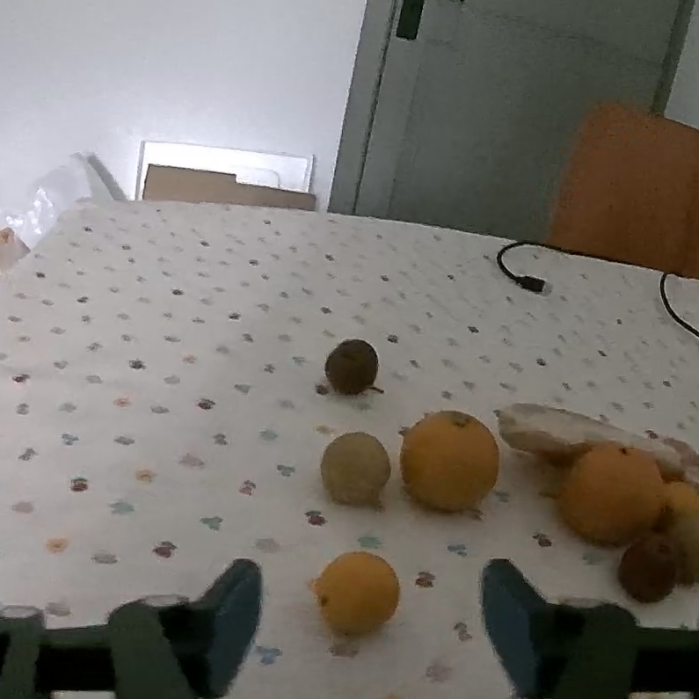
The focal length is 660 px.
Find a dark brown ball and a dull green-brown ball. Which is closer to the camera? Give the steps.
Dark brown ball: pixel (350, 364), depth ≈ 29.9 cm
Dull green-brown ball: pixel (354, 469), depth ≈ 23.6 cm
Depths: 23.6 < 29.9
Closer: dull green-brown ball
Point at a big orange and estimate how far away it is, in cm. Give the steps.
Pixel: (451, 461)
Endpoints: (450, 411), (450, 513)
Apparent span = 513 - 411 = 102 px
Real span ≈ 3.8 cm
Distance = focal length * real span / apparent span = 660 * 3.8 / 102 = 24.6 cm
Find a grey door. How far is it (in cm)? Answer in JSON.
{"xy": [521, 25], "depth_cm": 143.4}
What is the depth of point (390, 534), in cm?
23.4
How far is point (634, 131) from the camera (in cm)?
72.4
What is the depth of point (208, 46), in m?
1.40
